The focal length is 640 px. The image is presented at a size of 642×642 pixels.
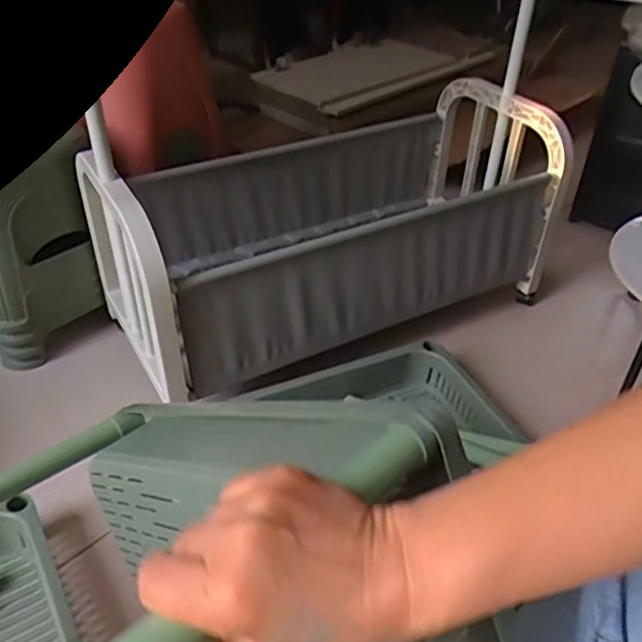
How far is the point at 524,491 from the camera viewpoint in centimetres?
28.3

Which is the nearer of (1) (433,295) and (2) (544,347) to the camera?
(1) (433,295)

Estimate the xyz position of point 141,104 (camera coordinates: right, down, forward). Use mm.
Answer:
(-319, -383, 1134)

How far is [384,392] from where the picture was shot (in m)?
1.09

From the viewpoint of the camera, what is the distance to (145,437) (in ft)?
2.00

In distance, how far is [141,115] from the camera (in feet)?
3.75

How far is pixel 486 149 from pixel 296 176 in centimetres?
39.3

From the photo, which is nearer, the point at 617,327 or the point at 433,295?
the point at 433,295

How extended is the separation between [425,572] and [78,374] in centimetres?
109.1

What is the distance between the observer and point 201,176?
3.735 feet

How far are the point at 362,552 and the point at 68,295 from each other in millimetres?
1000

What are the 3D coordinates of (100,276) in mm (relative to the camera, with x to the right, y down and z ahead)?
(-402, -80, 1167)

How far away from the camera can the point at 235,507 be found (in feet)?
0.94

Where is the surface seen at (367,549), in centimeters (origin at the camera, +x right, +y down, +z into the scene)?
(2.0, 10.1, 28.2)

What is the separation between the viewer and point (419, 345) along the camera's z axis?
110.0cm

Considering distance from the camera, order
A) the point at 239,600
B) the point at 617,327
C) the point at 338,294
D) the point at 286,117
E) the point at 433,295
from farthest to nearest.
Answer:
1. the point at 286,117
2. the point at 617,327
3. the point at 433,295
4. the point at 338,294
5. the point at 239,600

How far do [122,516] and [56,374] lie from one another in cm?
67.4

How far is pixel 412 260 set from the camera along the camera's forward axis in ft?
3.47

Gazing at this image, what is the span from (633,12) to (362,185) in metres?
0.62

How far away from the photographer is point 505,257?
122.2 centimetres

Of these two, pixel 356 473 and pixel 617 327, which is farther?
pixel 617 327

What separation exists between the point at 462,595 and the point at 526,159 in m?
1.10

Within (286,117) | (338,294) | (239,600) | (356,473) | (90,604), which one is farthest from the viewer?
(286,117)
